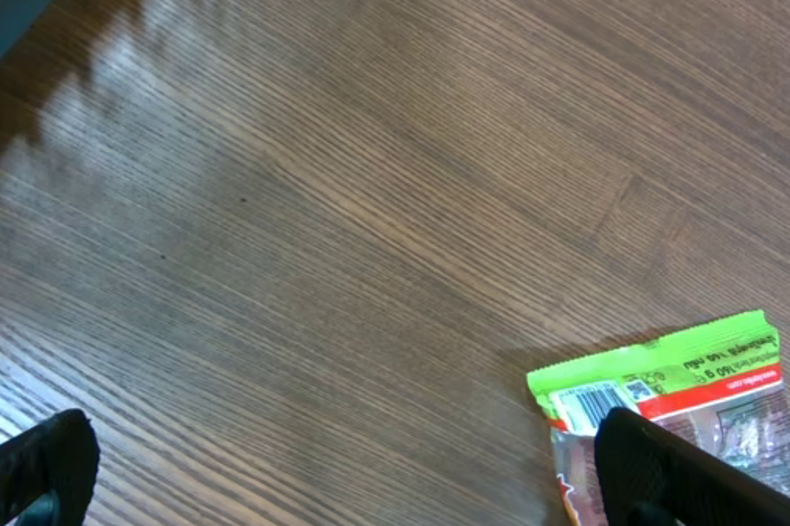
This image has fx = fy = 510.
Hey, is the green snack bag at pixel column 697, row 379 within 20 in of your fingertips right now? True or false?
True
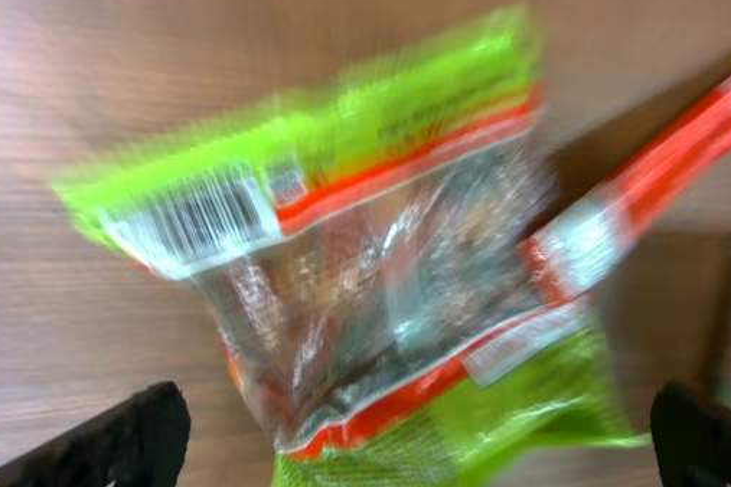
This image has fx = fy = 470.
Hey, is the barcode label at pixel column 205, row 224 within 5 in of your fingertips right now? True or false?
True
